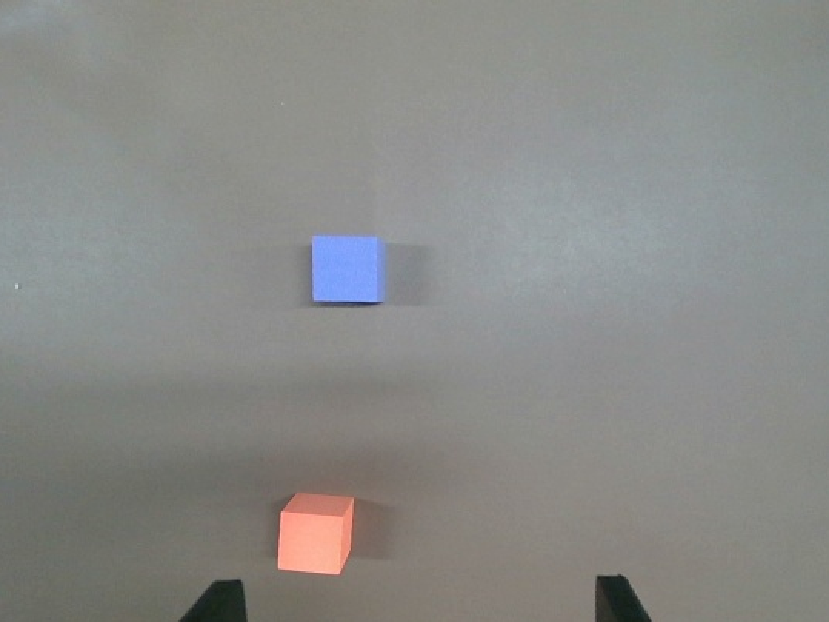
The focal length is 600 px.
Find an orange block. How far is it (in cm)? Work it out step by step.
Location: (314, 522)
Endpoints: (311, 572), (318, 494)
Apparent size = √((318 - 311)² + (572 - 494)²) = 78 px
Physical size ≈ 7.7 cm
Distance = focal length × physical size / apparent size = 600 × 7.7 / 78 = 59.2 cm
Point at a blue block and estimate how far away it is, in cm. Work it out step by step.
Location: (349, 262)
Endpoints: (312, 269), (383, 269)
Apparent size = 383 - 312 = 71 px
Physical size ≈ 6.4 cm
Distance = focal length × physical size / apparent size = 600 × 6.4 / 71 = 54.1 cm
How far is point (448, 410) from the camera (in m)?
0.619
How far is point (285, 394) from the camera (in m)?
0.618
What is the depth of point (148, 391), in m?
0.618
